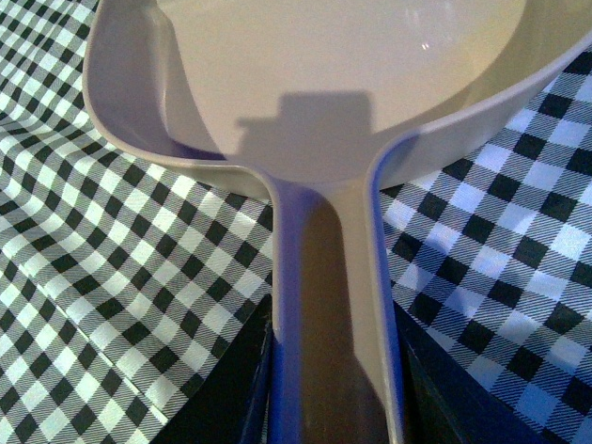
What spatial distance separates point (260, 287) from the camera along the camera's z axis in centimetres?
16.6

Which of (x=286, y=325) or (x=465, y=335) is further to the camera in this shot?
(x=465, y=335)

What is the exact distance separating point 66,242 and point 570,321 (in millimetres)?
238

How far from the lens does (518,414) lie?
0.428 feet

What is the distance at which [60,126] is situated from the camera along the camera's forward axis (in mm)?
240

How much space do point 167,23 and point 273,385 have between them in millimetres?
216

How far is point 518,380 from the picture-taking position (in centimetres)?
13.3

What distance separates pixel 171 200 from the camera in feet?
0.640

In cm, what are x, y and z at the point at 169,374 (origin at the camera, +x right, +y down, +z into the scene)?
(-5.5, 6.7, 16.1)

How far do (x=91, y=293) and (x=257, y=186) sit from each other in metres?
0.121

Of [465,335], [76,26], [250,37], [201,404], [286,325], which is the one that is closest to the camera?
[201,404]

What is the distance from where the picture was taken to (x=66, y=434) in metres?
0.172

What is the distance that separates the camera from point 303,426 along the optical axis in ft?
0.270

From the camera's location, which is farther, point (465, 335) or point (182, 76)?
point (182, 76)

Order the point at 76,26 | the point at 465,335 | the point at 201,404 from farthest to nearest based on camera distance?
the point at 76,26
the point at 465,335
the point at 201,404

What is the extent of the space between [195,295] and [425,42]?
15.9cm

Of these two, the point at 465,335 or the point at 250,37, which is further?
the point at 250,37

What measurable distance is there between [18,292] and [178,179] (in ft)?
0.379

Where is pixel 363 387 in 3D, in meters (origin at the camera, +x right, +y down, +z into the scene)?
(0.015, 0.037, 0.083)

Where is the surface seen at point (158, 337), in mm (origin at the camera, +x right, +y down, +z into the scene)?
(-64, 53, 172)

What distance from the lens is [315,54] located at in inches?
7.57

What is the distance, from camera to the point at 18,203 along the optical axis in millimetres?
222

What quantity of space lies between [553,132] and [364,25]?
9.9 cm
